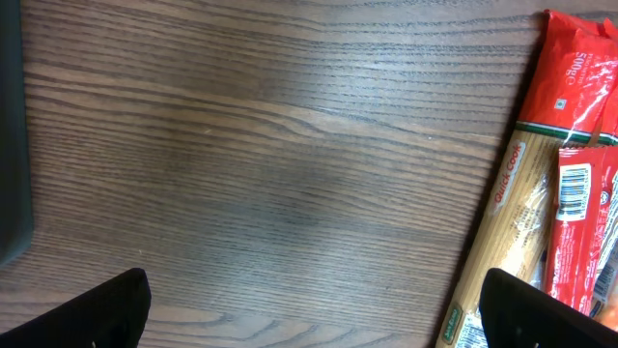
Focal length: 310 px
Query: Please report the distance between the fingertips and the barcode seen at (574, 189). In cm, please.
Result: 17.0 cm
